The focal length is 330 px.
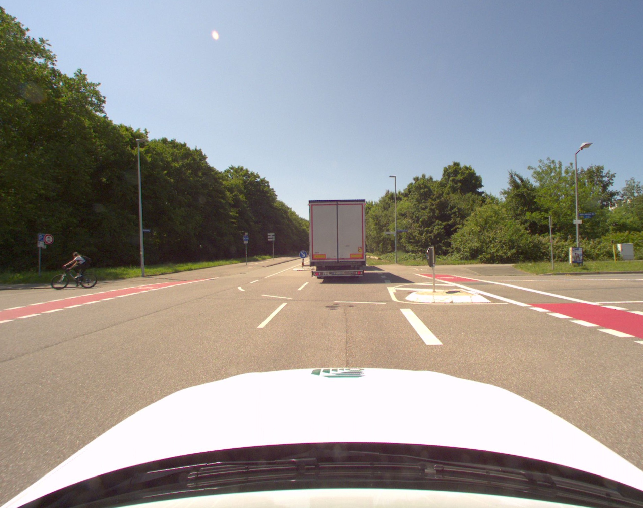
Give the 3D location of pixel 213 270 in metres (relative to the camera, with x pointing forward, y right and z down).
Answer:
(27.03, -8.80, 1.35)

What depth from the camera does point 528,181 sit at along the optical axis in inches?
1133

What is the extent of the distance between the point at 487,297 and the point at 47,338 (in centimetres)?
1035

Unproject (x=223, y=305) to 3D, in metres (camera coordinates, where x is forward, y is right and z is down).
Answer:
(9.35, -2.76, 1.42)

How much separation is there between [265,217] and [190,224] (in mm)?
33729

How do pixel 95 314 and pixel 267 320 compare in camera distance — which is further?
pixel 95 314

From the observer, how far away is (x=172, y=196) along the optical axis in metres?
38.4

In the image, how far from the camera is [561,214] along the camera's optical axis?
89.2 feet

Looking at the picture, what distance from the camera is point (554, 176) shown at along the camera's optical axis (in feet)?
84.2

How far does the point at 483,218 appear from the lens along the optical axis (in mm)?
26724

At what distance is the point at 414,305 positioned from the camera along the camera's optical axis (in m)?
8.47

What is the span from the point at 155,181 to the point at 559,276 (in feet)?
136

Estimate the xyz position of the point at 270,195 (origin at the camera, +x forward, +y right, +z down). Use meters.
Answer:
(78.06, -12.16, -13.88)

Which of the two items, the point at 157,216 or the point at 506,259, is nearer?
the point at 506,259

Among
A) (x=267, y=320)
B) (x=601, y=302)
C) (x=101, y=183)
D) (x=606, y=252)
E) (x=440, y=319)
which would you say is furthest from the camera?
(x=101, y=183)

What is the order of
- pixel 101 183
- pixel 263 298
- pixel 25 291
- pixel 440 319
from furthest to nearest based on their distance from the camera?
pixel 101 183
pixel 25 291
pixel 263 298
pixel 440 319

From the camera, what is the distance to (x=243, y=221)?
59007 millimetres

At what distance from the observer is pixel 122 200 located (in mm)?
31862

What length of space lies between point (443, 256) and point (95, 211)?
1302 inches

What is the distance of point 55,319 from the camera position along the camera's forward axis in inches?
323

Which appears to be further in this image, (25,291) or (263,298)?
(25,291)

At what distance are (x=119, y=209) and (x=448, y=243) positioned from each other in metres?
36.3

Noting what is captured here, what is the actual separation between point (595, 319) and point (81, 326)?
34.3 ft
